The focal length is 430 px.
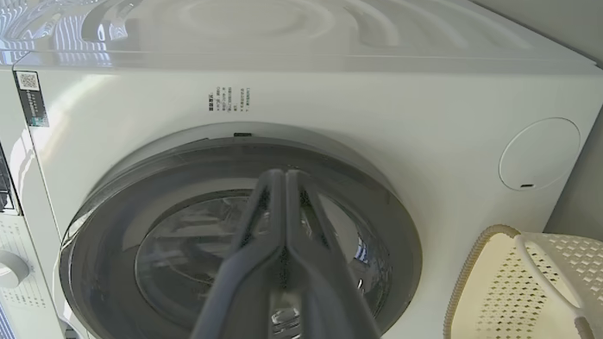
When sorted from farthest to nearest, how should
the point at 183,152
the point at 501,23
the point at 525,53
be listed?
1. the point at 501,23
2. the point at 525,53
3. the point at 183,152

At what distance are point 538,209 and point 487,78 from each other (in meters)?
0.221

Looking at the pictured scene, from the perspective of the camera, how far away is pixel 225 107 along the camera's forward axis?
439mm

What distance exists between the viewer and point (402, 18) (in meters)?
0.596

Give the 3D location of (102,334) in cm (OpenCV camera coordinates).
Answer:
(-27.1, 22.3, 58.6)

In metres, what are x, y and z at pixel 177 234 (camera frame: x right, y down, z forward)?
(-0.157, 0.081, 0.541)

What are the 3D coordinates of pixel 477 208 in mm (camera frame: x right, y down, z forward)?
(224, 48, 569)

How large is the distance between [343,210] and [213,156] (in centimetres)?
16.6

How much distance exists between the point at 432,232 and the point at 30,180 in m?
0.506

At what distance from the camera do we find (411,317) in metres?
0.698

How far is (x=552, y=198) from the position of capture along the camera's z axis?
0.572 meters

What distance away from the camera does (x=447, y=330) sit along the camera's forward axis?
2.199 ft

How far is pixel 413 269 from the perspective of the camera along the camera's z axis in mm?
559

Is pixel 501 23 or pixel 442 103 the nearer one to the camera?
pixel 442 103

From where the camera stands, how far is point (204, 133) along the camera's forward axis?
1.439ft

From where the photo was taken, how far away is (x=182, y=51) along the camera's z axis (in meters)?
0.448

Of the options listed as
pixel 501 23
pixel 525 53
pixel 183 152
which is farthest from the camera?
pixel 501 23

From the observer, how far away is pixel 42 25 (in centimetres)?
49.3

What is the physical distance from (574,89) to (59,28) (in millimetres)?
607

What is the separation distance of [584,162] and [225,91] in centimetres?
45.5

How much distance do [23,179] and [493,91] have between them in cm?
54.4

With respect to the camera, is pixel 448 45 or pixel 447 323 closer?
pixel 448 45

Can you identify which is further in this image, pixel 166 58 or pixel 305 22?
pixel 305 22
